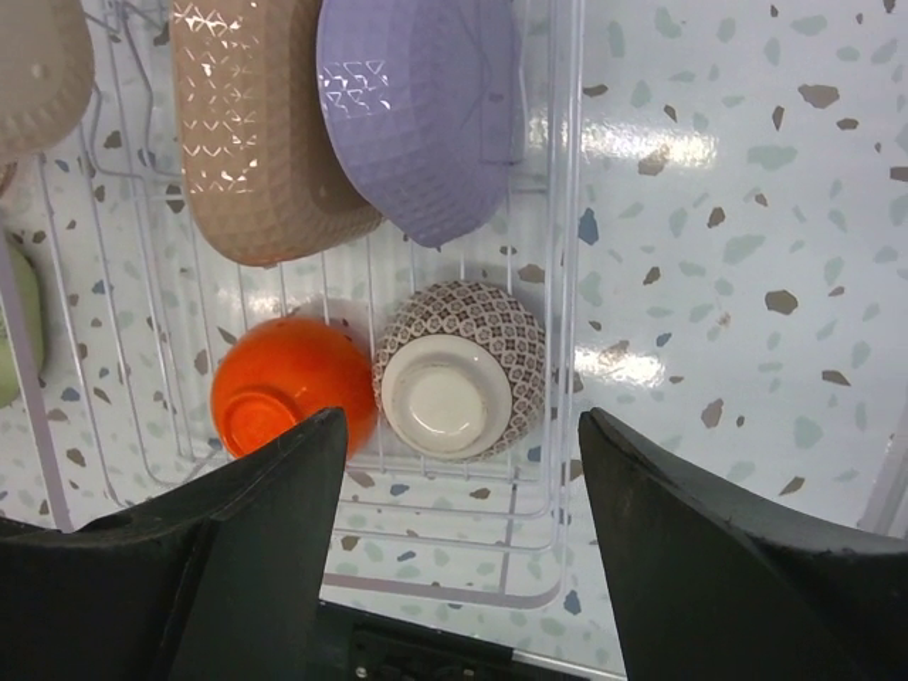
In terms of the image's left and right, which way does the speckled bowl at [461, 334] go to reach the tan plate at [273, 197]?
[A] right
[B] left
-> B
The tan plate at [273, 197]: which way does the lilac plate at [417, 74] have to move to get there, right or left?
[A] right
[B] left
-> B
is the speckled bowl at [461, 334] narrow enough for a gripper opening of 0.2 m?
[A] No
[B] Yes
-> B
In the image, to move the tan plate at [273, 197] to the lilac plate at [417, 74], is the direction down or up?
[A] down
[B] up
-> B
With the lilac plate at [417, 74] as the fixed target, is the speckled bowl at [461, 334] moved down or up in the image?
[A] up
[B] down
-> A
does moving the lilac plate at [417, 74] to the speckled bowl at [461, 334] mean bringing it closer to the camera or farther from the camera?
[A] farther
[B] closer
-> A
